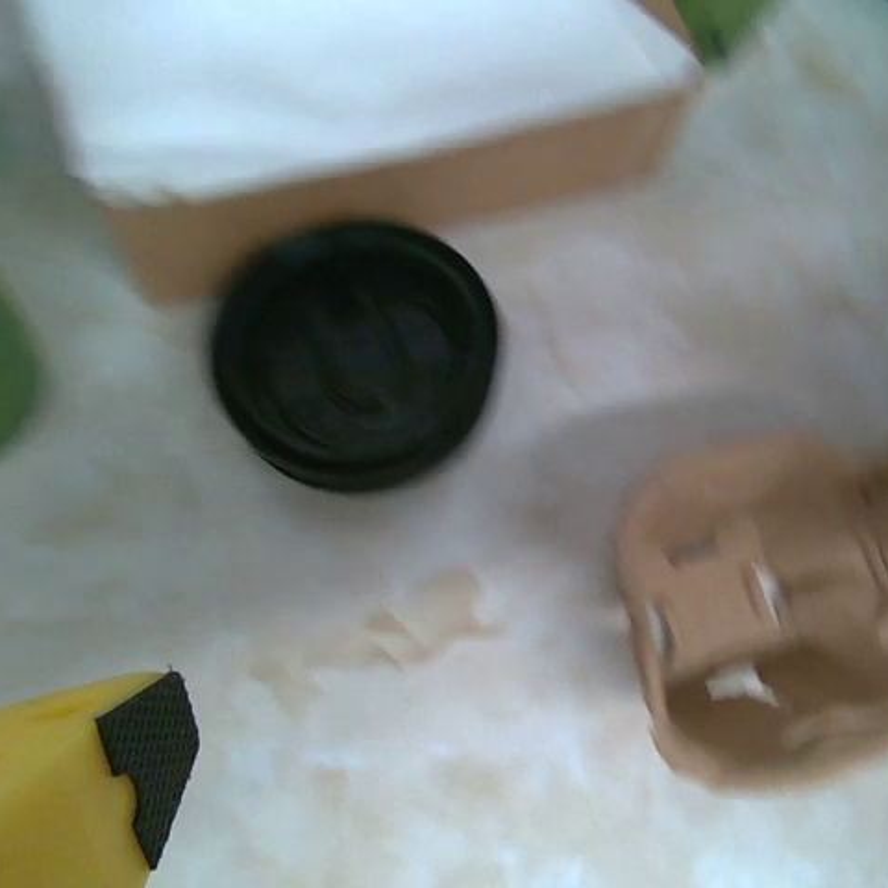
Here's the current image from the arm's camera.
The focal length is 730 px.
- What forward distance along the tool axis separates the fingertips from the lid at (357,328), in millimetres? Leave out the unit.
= 165
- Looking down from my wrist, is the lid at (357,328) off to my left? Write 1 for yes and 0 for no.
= 1
